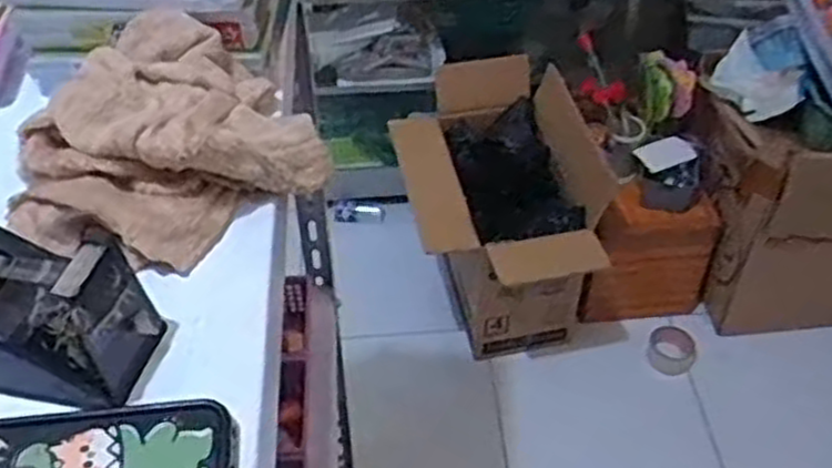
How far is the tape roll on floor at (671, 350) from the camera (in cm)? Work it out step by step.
Edges: (646, 351), (696, 351)
True size: about 10.4 cm
Apparent size = 696 - 646 = 50 px
Focal length: about 850 px
Depth = focal length * true size / apparent size = 850 * 10.4 / 50 = 176.8 cm
